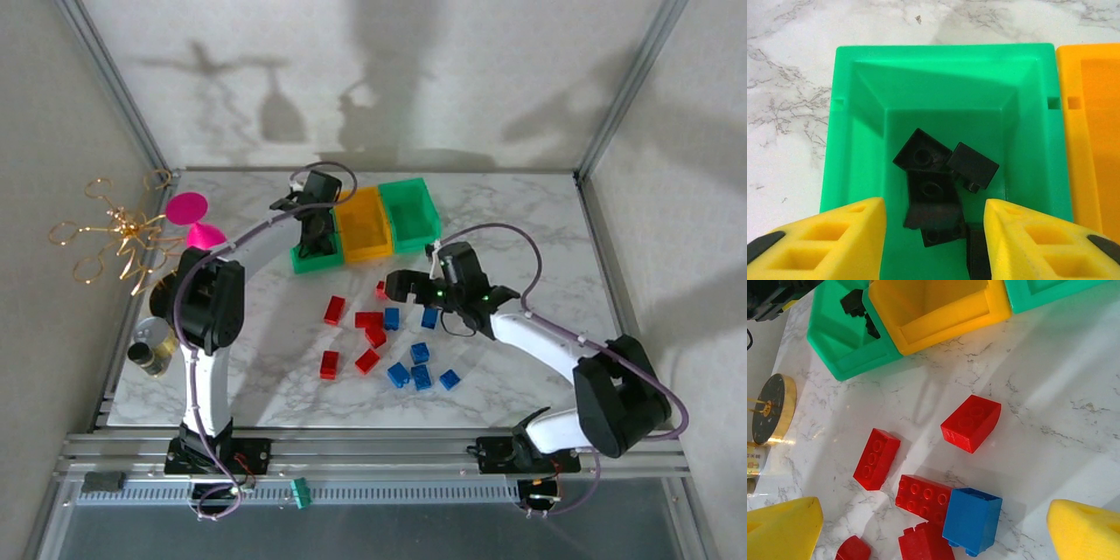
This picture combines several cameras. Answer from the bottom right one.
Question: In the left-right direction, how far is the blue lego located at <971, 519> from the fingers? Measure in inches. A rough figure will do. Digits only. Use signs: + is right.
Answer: 1

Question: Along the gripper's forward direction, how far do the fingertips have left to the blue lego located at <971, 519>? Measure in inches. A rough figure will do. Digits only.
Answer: 2

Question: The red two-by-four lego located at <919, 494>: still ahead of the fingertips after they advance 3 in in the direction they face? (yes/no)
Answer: Yes

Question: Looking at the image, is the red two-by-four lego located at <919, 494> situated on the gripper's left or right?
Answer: left

